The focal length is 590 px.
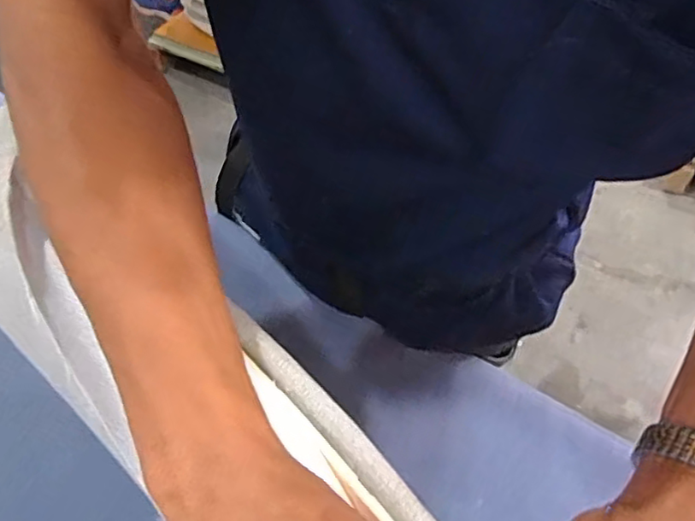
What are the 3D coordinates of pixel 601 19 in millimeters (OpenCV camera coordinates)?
(82, -81, 215)

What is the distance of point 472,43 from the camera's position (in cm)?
23.6

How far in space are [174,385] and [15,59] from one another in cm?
16.0

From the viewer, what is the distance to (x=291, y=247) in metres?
0.482

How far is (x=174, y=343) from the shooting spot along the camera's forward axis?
0.755ft

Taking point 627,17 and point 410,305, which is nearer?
point 627,17

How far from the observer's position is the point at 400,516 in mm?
265

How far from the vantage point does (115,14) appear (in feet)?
0.848

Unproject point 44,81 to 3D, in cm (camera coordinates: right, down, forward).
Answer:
(-13.0, -7.7, 23.2)

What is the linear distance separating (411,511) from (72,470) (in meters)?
0.290

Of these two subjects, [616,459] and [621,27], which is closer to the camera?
[621,27]

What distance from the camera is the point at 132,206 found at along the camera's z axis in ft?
0.784

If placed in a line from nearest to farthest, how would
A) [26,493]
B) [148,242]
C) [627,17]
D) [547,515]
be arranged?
[627,17] → [148,242] → [26,493] → [547,515]

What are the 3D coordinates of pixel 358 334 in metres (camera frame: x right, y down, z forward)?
(0.005, 0.064, 0.532)

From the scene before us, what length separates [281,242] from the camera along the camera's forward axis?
1.591ft

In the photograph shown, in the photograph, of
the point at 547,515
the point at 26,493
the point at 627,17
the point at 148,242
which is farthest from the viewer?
the point at 547,515

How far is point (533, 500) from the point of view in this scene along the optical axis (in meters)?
0.464

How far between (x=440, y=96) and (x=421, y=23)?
42 millimetres

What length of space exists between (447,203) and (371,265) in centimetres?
10.6

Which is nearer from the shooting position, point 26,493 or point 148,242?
point 148,242

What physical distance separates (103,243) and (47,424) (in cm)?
28.1

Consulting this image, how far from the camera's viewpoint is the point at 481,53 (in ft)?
0.782

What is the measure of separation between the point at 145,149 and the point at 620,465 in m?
0.414
